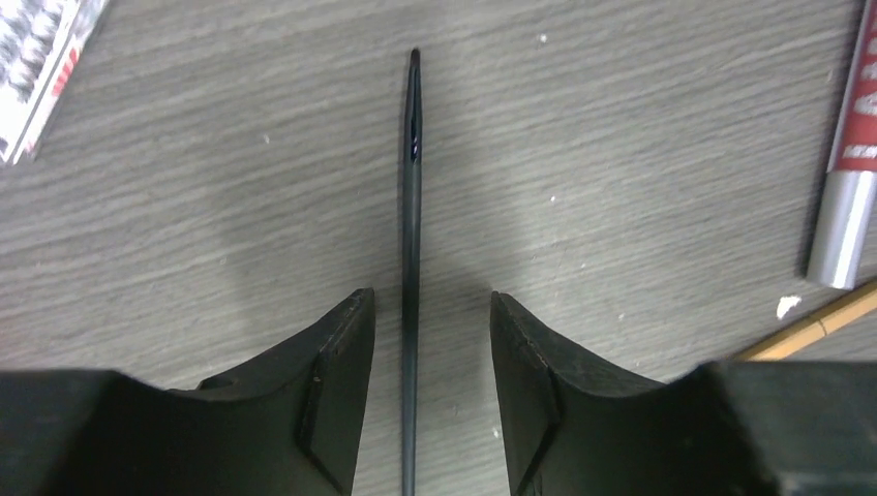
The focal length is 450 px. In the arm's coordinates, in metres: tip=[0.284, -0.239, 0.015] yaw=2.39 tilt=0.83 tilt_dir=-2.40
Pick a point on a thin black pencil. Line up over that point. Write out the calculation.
Thin black pencil: at (412, 144)
Where the gripper would land: (430, 302)
Error right in the image ~ -0.006 m
Error up in the image ~ 0.052 m
Image right, in the arm's axes = (cos(yaw), sin(yaw)) = (cos(2.39), sin(2.39)) = (-0.731, 0.683)
Image up, in the arm's axes = (-sin(yaw), cos(yaw)) = (-0.683, -0.731)
Move = error right * image right + error up * image up = -0.006 * (-0.731, 0.683) + 0.052 * (-0.683, -0.731) = (-0.031, -0.042) m
New position = tip + move = (0.284, -0.239) + (-0.031, -0.042) = (0.253, -0.281) m
Length of the move = sqrt((-0.031)**2 + (-0.042)**2) = 0.052 m
Lined up to begin with (within 0.02 m)? 0.052 >= 0.02, so no
